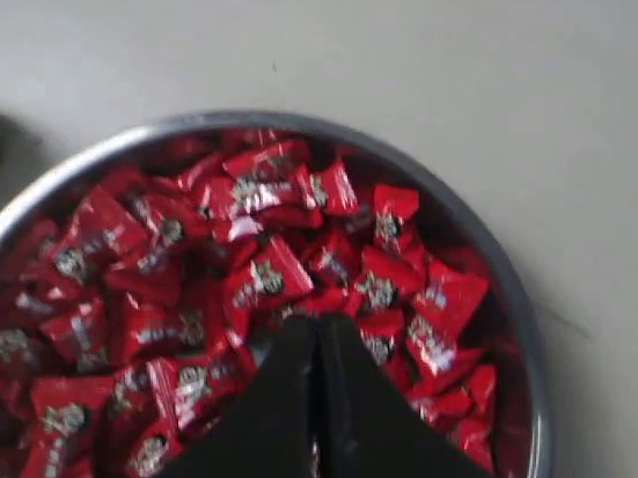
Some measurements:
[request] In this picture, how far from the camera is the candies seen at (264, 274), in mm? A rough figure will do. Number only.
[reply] 239
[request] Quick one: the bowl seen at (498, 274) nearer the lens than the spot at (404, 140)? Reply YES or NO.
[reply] YES
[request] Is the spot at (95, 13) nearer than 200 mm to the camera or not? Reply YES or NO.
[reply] NO
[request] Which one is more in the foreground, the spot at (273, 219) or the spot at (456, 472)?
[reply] spot at (456, 472)
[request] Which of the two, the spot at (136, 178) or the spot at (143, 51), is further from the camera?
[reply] spot at (143, 51)
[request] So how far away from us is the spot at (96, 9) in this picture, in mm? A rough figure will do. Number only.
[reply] 313
